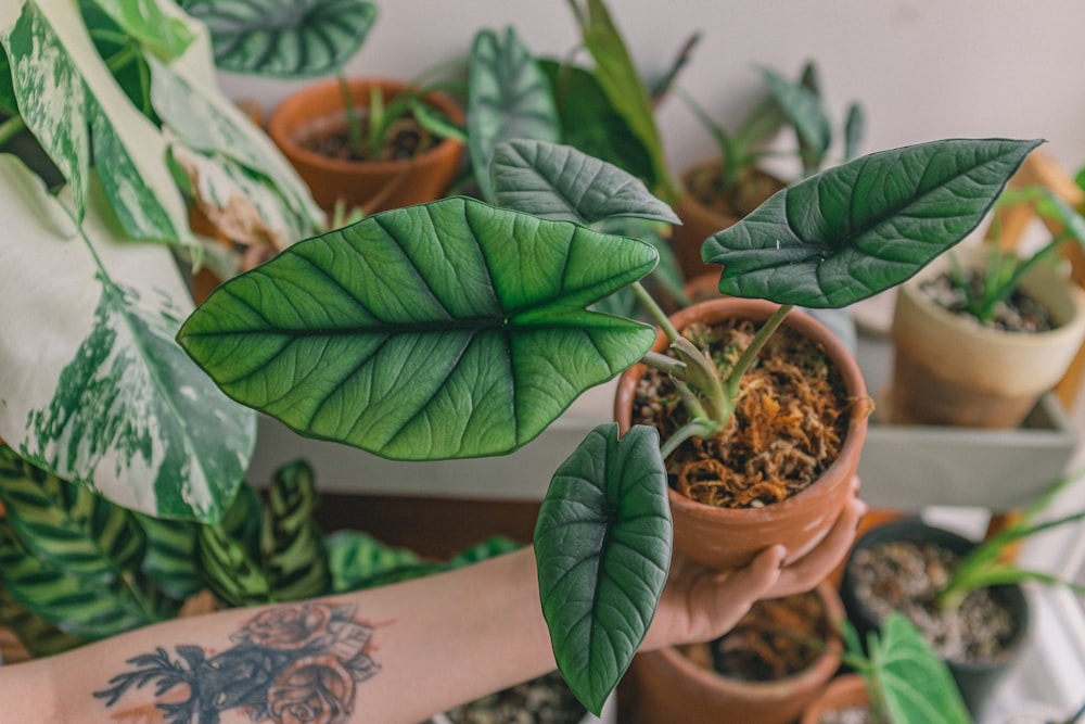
(1) Planning a pinch grasp: is the terracotta pot near [775, 518] narrower than the 0.06 m finger gap?
Solution: no
(2) Please work out how wide the large green leaf near [425, 328] is. A rough figure will do.
Solution: approximately 0.10 m
(3) How much does the green plant near [536, 335] measure along its longest side? A rough figure will do.
Solution: approximately 0.32 m
(4) Say the depth of the large green leaf near [425, 328]. A rough figure will do.
Solution: approximately 0.50 m
